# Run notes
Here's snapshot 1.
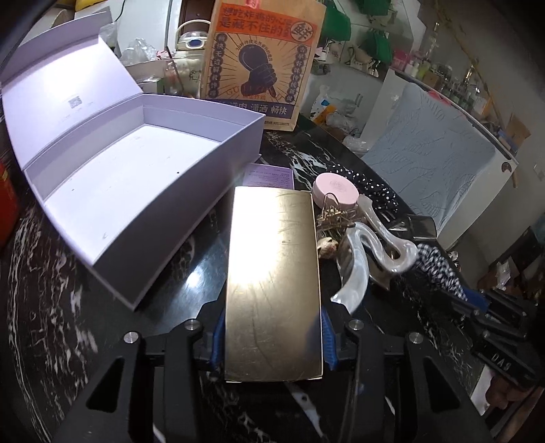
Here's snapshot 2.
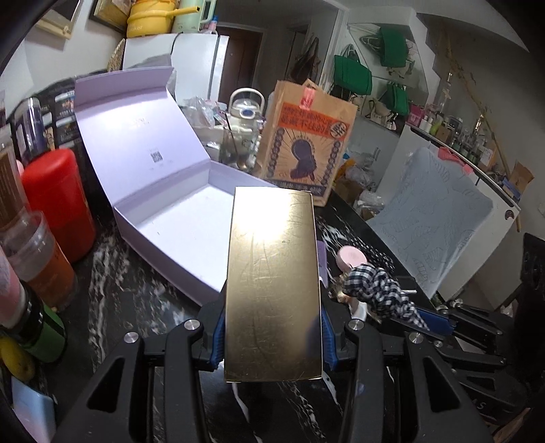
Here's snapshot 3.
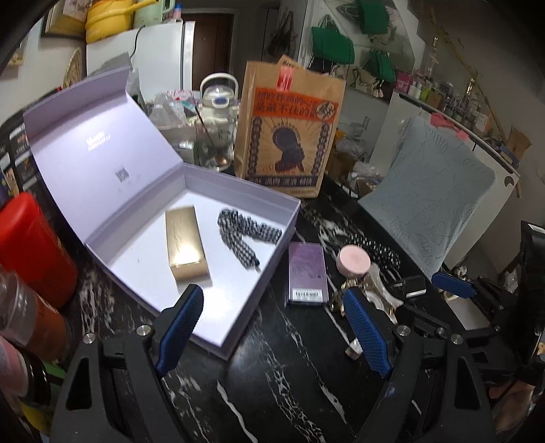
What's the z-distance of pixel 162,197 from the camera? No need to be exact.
It's about 315 millimetres away.
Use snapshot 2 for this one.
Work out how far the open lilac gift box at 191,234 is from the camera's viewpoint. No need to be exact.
Estimated at 307 millimetres.
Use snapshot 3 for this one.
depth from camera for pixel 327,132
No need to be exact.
Roughly 310 millimetres.
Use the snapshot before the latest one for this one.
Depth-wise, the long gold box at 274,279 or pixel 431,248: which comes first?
That would be the long gold box at 274,279.
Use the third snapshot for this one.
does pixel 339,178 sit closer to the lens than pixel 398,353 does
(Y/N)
N
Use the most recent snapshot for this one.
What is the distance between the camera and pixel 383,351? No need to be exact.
The camera is 62 millimetres from pixel 383,351.
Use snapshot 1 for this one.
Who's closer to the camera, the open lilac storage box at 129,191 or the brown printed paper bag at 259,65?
The open lilac storage box, it seems.
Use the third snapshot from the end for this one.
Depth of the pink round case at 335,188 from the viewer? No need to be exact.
Its depth is about 206 millimetres.
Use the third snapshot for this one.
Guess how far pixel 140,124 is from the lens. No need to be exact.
Around 285 millimetres.
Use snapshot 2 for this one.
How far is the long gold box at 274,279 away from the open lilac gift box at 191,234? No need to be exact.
About 249 millimetres.
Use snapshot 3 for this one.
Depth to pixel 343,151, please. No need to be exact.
1785 millimetres, roughly.
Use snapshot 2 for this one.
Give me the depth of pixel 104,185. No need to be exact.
229 millimetres or so.
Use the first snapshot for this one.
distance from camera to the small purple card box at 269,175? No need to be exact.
Roughly 207 millimetres.
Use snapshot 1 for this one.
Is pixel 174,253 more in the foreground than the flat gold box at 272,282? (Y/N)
N
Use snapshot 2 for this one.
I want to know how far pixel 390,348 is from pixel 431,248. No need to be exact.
Roughly 845 millimetres in a straight line.
